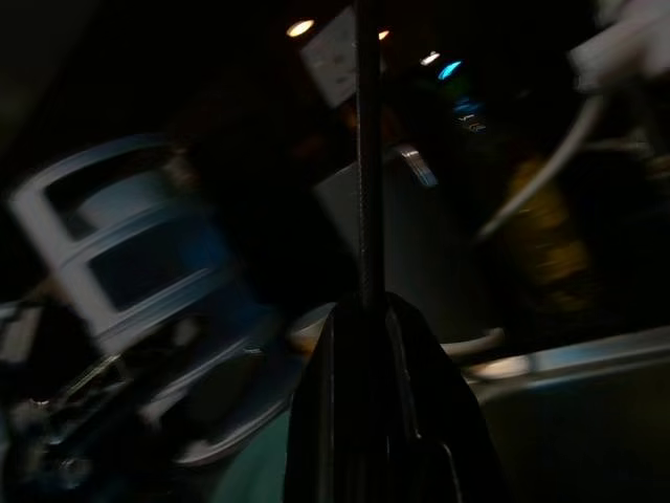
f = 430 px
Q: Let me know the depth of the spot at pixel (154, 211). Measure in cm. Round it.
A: 55
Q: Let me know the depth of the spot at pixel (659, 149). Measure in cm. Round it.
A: 35
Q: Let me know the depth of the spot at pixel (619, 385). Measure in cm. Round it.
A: 37
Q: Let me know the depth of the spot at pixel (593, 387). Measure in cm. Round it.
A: 38
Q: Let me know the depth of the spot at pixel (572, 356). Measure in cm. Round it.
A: 40
